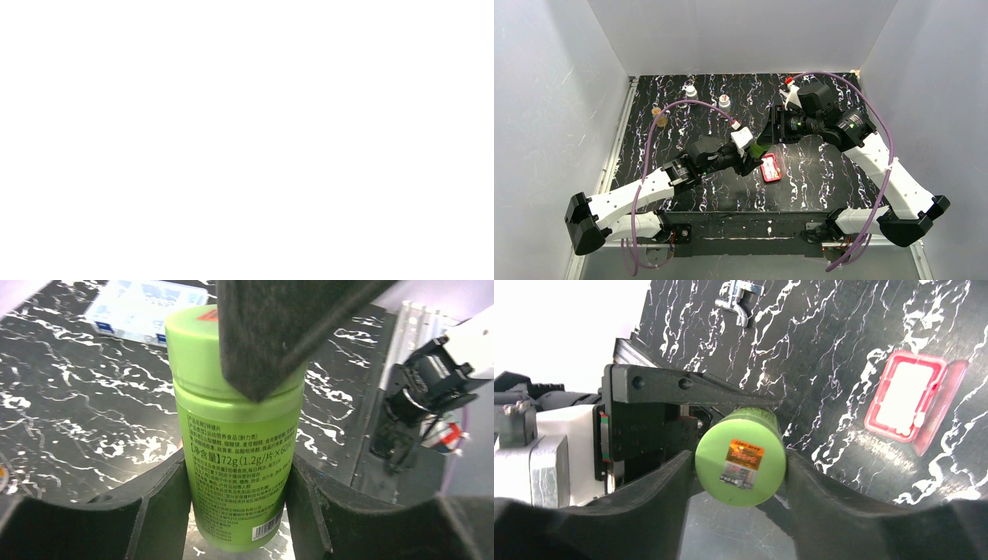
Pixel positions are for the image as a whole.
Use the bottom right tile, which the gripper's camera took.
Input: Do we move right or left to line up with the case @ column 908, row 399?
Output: right
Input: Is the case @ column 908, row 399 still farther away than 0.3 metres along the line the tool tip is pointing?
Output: nope
